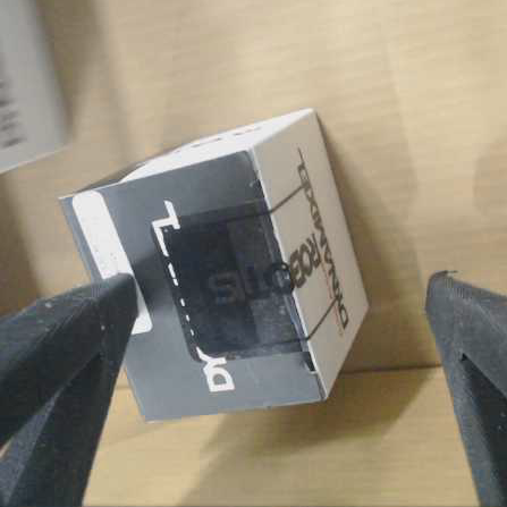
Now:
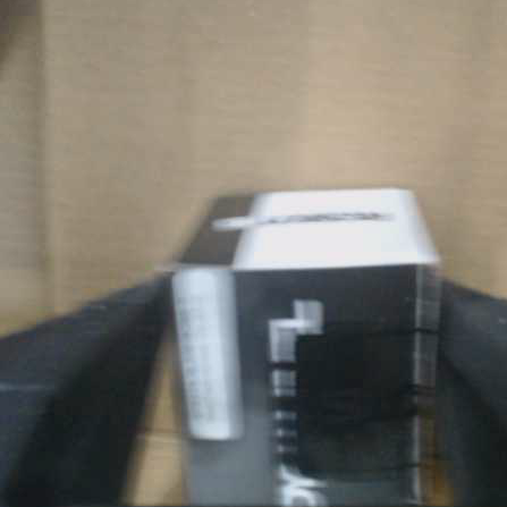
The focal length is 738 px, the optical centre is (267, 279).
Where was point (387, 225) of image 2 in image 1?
moved
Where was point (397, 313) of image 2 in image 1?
moved
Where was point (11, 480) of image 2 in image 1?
on the gripper
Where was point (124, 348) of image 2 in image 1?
on the gripper
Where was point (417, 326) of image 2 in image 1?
moved
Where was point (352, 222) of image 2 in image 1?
moved
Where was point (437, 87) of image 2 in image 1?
out of view
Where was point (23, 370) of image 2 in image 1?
on the gripper
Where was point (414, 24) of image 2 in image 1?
out of view
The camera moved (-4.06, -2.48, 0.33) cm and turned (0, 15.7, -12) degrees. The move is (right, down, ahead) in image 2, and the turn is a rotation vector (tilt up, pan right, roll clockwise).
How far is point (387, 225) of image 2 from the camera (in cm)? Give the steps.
In image 1: it moved, so can't triangulate
Estimated depth ≈ 14.4 cm
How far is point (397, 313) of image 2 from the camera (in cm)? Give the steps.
In image 1: it moved, so can't triangulate
Estimated depth ≈ 12.4 cm
